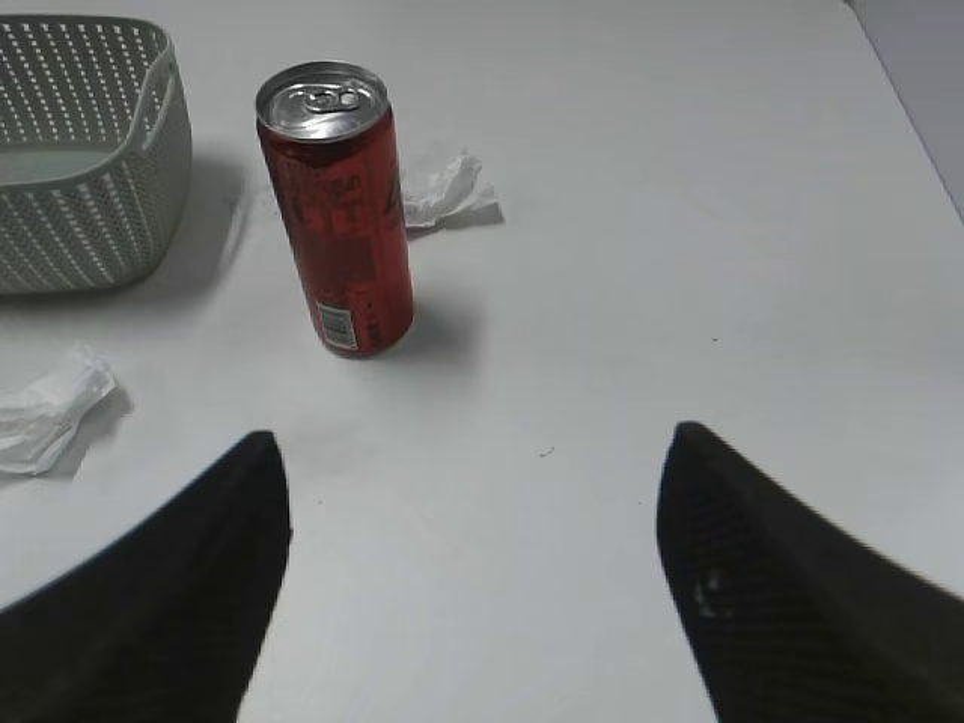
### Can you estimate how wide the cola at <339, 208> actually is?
0.054 metres

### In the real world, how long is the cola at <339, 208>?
0.148 metres

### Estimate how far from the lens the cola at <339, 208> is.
0.314 metres

